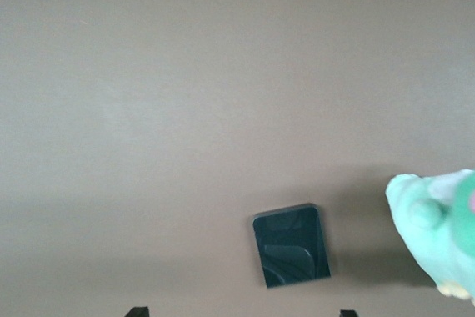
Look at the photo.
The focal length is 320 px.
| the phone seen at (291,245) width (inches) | 3 |
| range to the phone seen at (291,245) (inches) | 14 |
